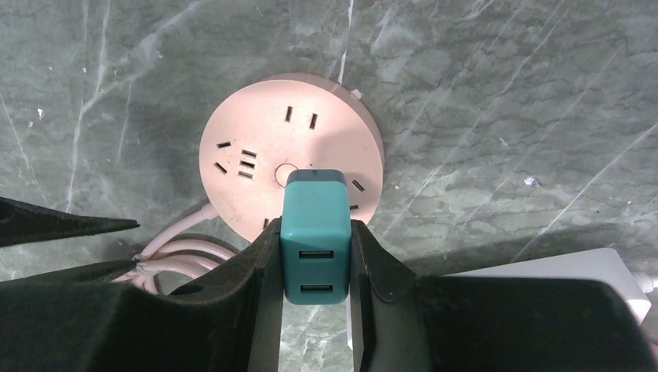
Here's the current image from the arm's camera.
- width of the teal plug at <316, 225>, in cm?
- 2.4 cm
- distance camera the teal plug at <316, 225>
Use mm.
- 121 mm
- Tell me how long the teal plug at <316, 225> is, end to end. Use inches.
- 2.2 in
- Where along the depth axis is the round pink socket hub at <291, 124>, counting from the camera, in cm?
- 16.8 cm
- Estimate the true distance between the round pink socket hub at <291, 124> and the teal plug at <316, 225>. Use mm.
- 67 mm
